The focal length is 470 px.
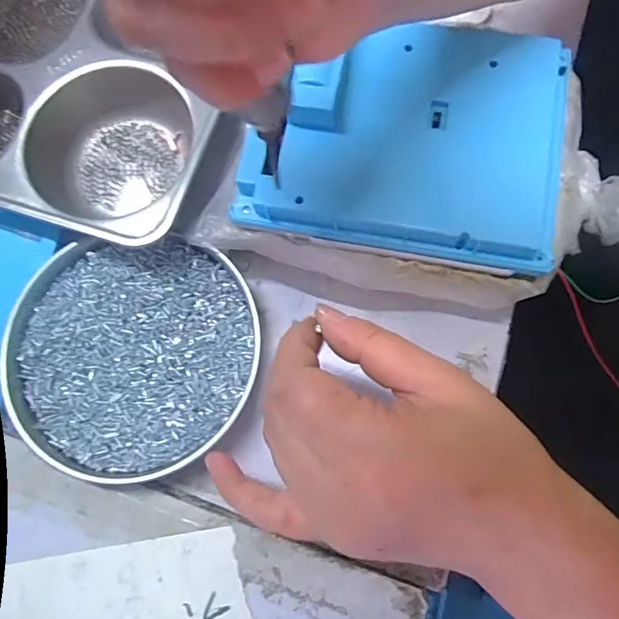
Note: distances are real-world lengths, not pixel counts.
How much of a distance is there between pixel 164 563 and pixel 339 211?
199 millimetres

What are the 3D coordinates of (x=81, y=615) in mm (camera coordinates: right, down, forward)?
(-114, 153, 235)

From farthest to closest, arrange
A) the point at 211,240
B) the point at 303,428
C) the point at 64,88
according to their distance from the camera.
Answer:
1. the point at 64,88
2. the point at 211,240
3. the point at 303,428

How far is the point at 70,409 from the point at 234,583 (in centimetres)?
12.7

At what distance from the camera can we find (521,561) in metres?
0.17

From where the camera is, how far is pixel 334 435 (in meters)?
0.15

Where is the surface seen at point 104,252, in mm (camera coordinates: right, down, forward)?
(-118, -33, 270)

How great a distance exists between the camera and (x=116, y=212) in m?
0.29

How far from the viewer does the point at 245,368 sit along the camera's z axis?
258mm

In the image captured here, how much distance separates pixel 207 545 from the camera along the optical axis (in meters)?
0.24

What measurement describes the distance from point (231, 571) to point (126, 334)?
138 mm

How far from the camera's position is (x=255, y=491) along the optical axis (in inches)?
7.88

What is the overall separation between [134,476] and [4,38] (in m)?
0.31

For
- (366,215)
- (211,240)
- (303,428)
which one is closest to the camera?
(303,428)

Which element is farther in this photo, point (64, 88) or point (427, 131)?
point (64, 88)

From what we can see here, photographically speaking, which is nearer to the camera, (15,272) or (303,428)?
(303,428)

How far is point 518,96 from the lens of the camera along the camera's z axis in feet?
0.80

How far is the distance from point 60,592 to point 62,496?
4.6 centimetres

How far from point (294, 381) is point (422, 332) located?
0.13m

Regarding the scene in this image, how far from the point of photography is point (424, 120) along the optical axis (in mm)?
241

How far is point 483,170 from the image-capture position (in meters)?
0.24

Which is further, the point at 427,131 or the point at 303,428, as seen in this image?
the point at 427,131

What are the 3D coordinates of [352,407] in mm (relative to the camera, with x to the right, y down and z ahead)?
(14, 32, 154)
